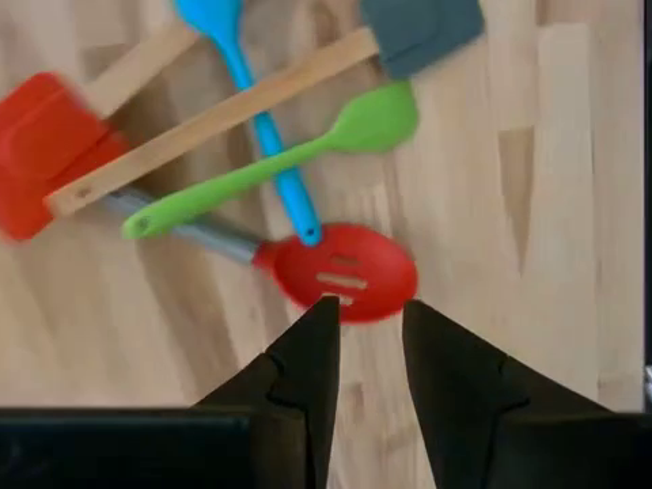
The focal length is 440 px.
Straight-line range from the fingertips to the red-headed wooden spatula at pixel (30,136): 23.2cm.
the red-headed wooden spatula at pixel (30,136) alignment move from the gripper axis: 17.7cm left / 3.2cm up.
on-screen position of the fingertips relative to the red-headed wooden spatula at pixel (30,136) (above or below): Below.
